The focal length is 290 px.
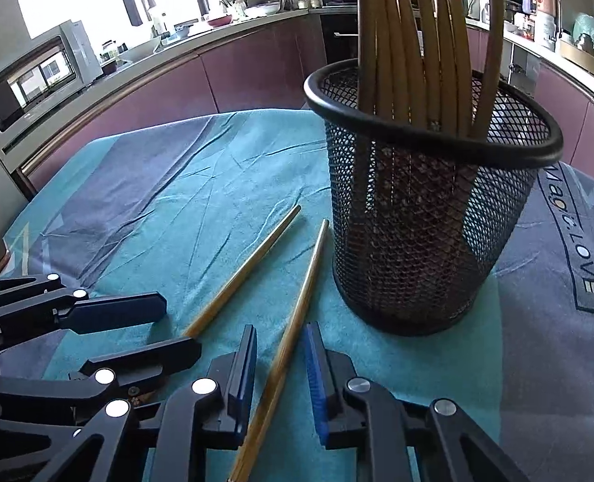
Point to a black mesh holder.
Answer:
(426, 230)

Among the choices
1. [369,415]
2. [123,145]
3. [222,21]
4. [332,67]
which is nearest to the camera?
[369,415]

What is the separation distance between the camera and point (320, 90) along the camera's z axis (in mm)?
76

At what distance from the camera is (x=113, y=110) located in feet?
1.824

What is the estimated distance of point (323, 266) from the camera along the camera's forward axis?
0.487ft

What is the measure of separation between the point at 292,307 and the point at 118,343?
102 millimetres

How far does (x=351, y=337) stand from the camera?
0.120 m

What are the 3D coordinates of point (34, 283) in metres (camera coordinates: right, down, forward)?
(-0.139, 0.020, 0.102)

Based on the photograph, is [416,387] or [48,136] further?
[48,136]

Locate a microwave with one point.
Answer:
(35,81)

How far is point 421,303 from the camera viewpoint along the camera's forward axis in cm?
10.2

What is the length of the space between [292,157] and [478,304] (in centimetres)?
16.9

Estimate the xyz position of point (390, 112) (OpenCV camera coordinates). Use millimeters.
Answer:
(37, -51, 100)

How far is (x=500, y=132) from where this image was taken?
86 mm

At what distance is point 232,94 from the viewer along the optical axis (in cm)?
105.1

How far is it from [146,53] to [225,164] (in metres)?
0.972

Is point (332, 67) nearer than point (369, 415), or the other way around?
point (369, 415)

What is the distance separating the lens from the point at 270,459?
87mm

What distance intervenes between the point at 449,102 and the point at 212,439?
14.1cm
